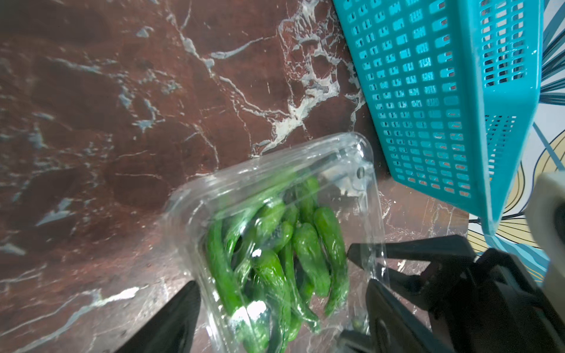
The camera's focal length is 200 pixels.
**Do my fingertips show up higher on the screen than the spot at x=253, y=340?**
Yes

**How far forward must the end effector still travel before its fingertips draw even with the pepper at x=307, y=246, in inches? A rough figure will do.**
Around 2 inches

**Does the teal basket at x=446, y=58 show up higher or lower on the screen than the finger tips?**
Higher

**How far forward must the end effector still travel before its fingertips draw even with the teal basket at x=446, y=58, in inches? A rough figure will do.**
Around 4 inches

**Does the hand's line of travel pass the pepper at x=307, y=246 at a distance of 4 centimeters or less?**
Yes

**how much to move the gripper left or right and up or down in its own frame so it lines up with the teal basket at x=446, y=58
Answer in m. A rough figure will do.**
Right: 0.12 meters, then up: 0.09 meters

